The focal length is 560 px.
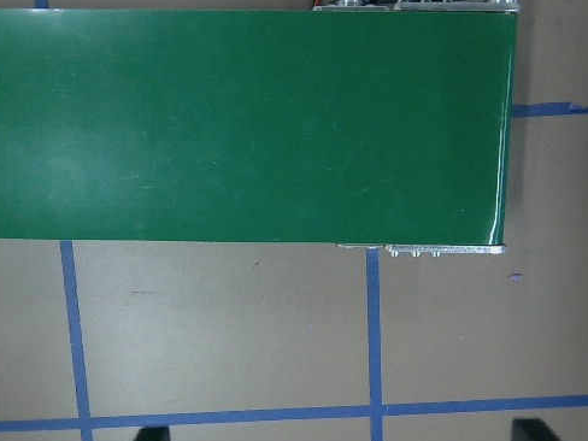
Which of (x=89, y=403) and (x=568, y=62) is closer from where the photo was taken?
(x=568, y=62)

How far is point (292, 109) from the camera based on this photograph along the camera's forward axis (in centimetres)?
35.7

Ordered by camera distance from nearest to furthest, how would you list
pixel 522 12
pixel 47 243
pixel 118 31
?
pixel 118 31 < pixel 522 12 < pixel 47 243

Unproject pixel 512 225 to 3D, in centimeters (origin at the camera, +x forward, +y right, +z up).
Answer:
(43.1, 17.0, -0.4)

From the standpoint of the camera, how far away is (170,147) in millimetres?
362

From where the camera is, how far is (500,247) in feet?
1.195

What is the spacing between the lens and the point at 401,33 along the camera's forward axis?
0.348 metres

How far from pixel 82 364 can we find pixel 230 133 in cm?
23.8

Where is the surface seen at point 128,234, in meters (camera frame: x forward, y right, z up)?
(0.369, -0.109, -0.009)

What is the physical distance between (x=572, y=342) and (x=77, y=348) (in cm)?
40.0

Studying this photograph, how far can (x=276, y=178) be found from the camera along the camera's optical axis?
0.363m

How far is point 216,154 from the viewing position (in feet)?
1.187

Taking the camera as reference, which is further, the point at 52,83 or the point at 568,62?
the point at 568,62

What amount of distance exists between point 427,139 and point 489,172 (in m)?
0.046

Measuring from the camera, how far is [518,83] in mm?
416

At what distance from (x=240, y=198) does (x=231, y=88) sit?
70mm

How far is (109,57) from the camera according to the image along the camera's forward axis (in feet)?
1.164

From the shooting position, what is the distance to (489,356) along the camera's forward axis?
0.447 m

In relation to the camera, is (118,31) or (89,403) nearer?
(118,31)

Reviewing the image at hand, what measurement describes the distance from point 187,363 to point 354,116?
242 mm

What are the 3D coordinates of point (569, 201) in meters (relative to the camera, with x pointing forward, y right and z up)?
(0.428, 0.213, 0.014)

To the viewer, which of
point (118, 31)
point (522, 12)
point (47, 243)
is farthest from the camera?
point (47, 243)

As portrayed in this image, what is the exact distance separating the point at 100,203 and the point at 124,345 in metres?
0.141
